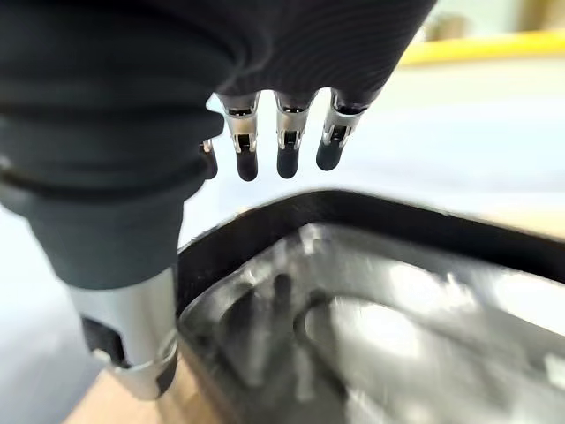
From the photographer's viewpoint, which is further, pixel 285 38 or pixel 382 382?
pixel 382 382

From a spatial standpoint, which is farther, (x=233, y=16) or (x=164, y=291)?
(x=164, y=291)

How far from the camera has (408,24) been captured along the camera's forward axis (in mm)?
65

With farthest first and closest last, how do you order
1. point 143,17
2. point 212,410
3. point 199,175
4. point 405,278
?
point 405,278 → point 212,410 → point 199,175 → point 143,17

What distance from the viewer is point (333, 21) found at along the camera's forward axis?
0.199 feet

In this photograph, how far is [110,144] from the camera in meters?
0.05

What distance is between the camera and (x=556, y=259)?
0.18 metres

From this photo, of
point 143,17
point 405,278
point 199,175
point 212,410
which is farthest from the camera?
point 405,278

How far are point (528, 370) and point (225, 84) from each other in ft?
0.73

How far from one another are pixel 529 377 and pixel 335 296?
12.0 cm

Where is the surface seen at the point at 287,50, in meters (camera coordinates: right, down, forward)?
(0.004, -0.042, 0.067)

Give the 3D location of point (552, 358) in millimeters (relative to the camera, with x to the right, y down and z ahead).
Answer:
(169, 79, 164)

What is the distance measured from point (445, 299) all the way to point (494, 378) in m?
0.06

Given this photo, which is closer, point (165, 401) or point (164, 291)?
point (164, 291)

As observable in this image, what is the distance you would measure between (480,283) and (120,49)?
0.25m

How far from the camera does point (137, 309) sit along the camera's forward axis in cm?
7.0

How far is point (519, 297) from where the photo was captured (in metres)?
0.19

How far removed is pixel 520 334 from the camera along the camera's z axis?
17.7cm

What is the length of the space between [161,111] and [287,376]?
0.17 m

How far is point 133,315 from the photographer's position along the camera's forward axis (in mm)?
71

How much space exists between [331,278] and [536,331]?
0.436 ft

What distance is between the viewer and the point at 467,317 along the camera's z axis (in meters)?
0.19

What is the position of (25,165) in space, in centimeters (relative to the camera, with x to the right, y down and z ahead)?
(-4.1, -1.0, 4.7)
